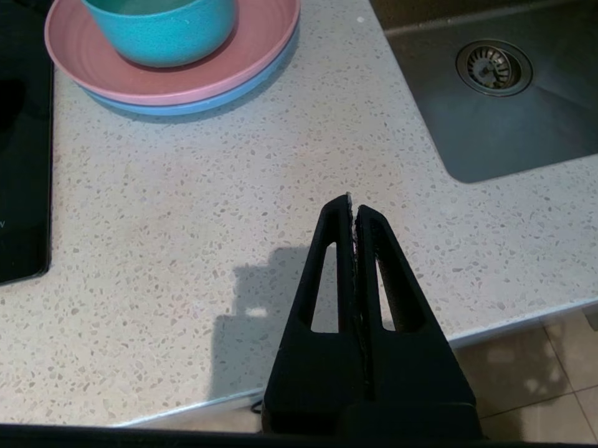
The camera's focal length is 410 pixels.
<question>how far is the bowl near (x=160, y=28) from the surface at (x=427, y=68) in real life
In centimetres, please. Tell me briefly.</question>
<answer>About 47.4 cm.</answer>
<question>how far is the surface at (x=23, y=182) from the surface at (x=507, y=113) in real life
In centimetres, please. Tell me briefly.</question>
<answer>About 60.2 cm.</answer>
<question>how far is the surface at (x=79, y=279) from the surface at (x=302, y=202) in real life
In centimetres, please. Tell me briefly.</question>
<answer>About 15.7 cm.</answer>
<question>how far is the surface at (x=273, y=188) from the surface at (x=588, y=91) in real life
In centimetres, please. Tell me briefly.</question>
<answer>About 58.1 cm.</answer>
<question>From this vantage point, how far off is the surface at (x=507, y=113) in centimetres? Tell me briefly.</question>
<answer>Maybe 59.1 cm.</answer>
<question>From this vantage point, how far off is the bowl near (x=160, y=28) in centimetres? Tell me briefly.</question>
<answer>About 28.1 cm from the camera.</answer>
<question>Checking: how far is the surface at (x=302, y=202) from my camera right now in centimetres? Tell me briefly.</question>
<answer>Maybe 28.6 cm.</answer>
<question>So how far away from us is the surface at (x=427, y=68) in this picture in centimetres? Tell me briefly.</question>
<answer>It's about 63.3 cm away.</answer>
